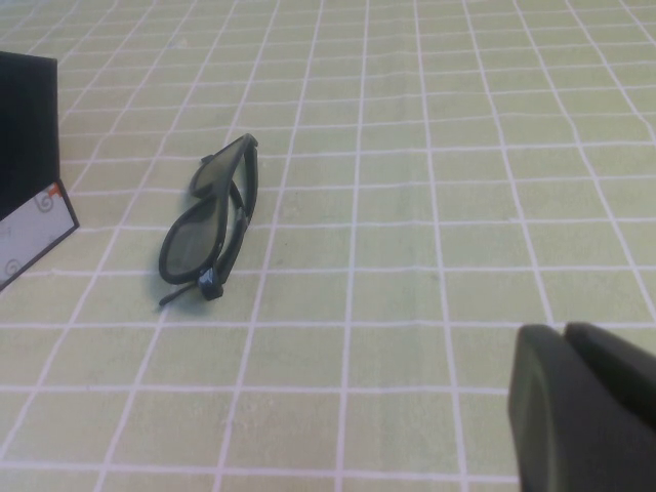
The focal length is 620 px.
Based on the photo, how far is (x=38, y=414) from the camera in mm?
286

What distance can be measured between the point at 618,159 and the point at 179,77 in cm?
36.7

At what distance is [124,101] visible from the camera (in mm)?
530

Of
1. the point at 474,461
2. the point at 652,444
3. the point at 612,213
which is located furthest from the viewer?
the point at 612,213

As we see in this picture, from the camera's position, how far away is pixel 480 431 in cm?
26.6

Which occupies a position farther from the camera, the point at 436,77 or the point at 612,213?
the point at 436,77

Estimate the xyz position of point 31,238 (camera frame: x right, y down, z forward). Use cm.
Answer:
(-17.1, -1.2, 36.4)

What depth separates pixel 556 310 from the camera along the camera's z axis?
31.4 centimetres

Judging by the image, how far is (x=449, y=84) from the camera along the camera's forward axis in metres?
0.503

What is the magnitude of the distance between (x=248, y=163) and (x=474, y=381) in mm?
201

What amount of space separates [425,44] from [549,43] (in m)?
0.107

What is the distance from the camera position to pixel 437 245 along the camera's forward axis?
1.170 feet

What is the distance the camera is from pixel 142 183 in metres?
0.430

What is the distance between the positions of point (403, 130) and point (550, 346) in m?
0.368

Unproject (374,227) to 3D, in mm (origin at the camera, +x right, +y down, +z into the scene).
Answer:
(29, -20, 373)

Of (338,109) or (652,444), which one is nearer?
(652,444)

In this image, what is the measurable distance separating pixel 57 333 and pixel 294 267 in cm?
12.9

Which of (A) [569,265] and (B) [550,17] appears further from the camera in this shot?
(B) [550,17]

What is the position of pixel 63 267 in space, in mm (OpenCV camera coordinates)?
(-154, 4, 366)

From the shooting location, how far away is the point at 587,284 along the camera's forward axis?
1.073 ft

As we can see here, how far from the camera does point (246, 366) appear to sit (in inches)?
11.80

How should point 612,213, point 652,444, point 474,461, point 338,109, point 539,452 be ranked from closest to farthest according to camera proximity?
point 652,444 < point 539,452 < point 474,461 < point 612,213 < point 338,109

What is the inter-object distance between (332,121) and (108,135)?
0.576 feet
